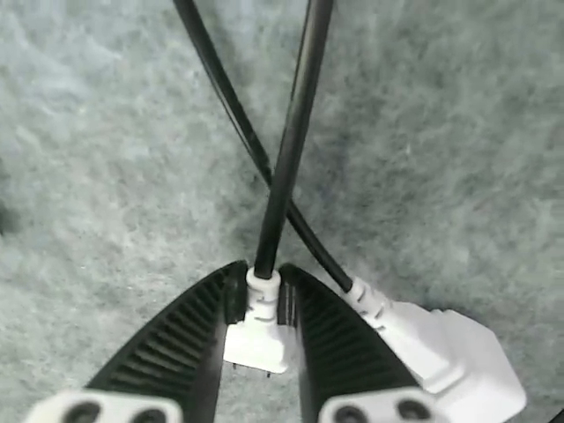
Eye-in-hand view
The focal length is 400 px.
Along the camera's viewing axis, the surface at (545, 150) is 105 mm out.
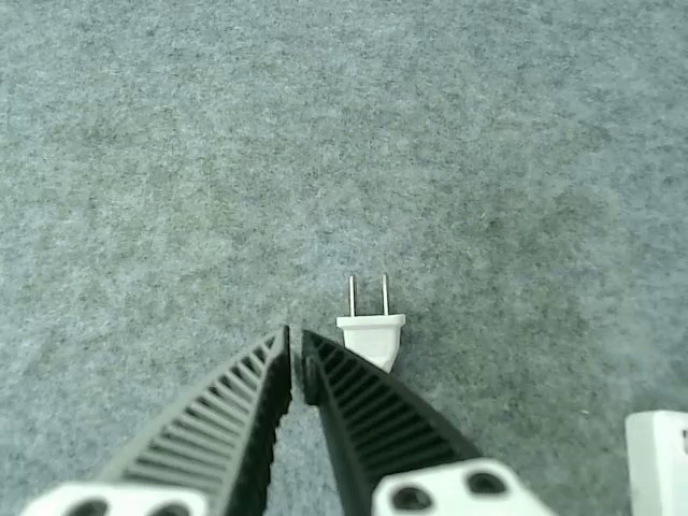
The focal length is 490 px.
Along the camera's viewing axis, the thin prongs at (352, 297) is 175 mm out.
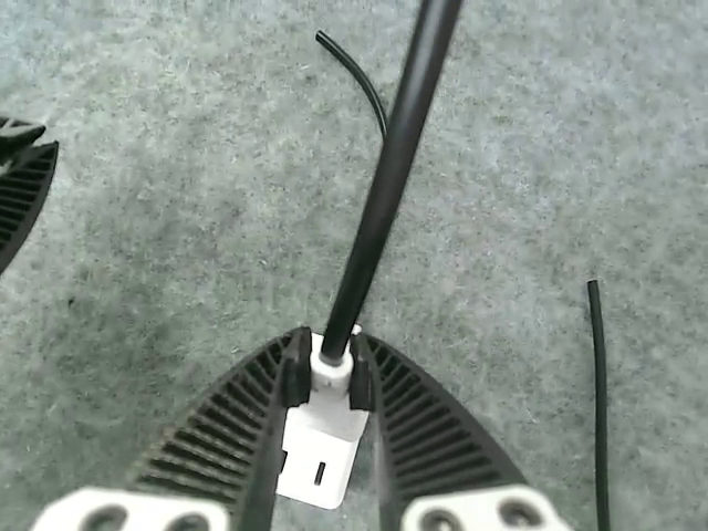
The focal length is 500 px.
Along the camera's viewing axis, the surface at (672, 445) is 173 mm out.
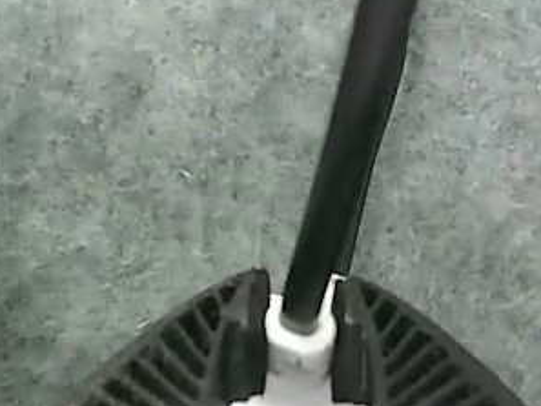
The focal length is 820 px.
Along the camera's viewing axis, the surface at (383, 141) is 198 mm out.
